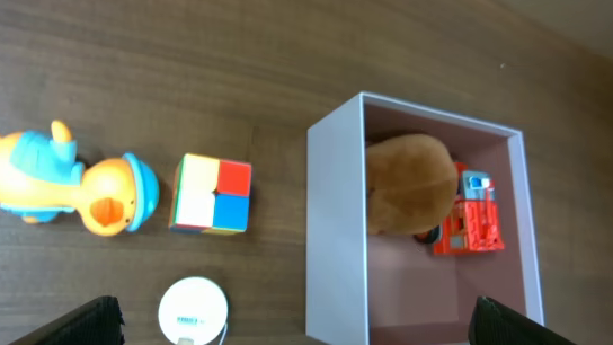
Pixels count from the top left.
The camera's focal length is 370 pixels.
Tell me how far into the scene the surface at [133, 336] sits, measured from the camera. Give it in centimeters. 25.7 cm.
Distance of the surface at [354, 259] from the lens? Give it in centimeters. 26.1 cm.
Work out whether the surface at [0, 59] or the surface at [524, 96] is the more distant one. The surface at [524, 96].
